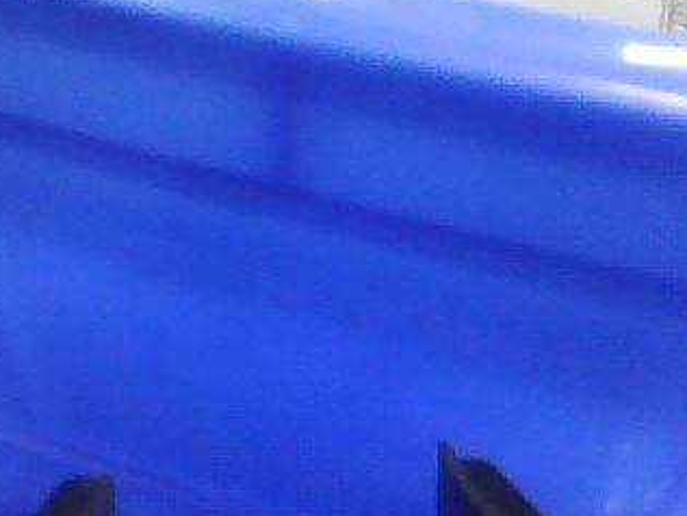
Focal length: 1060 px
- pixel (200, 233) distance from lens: 17.4 centimeters
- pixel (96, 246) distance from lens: 18.6 centimeters
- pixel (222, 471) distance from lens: 24.0 centimeters
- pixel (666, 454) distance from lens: 18.3 centimeters
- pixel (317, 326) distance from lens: 18.4 centimeters
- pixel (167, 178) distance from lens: 16.6 centimeters
